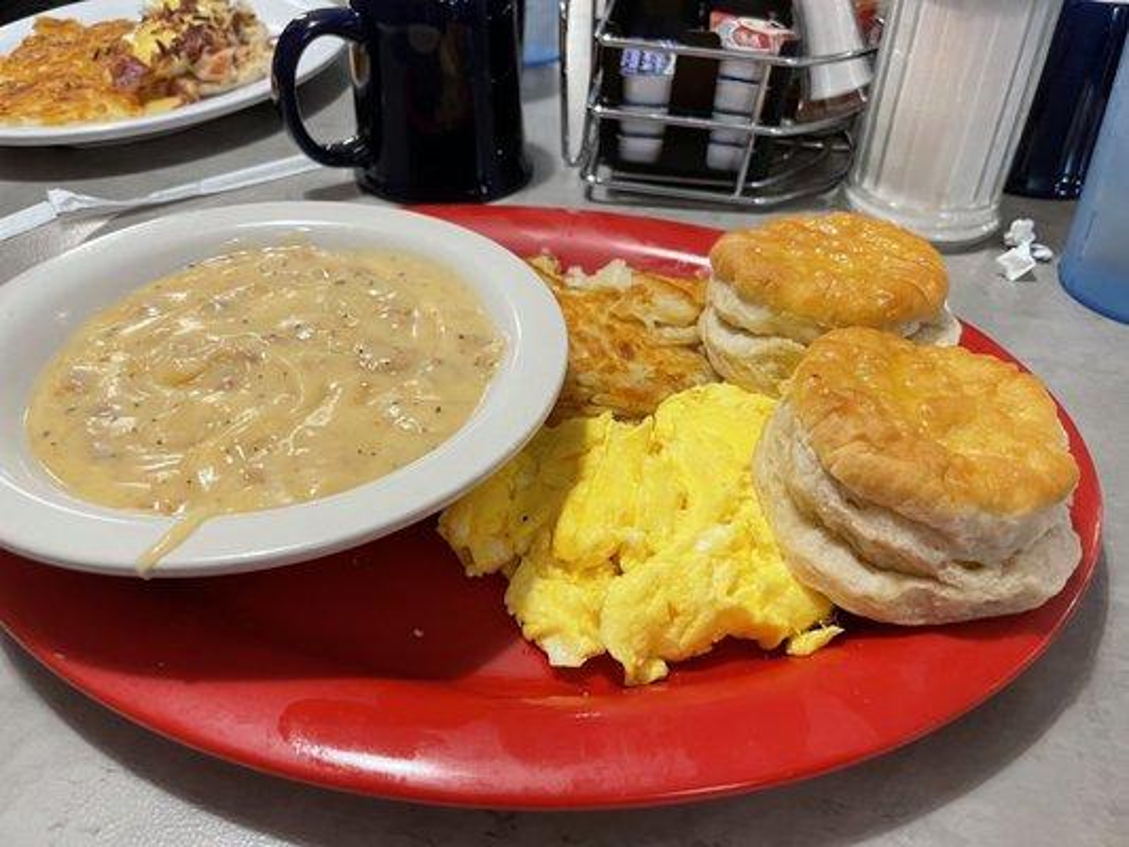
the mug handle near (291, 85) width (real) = 3.6 centimeters
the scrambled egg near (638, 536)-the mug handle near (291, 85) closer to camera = the scrambled egg
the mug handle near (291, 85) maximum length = 5.4 centimeters
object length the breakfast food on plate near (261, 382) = 12.5 centimeters
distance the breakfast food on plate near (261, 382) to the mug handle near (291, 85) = 19.0 centimeters
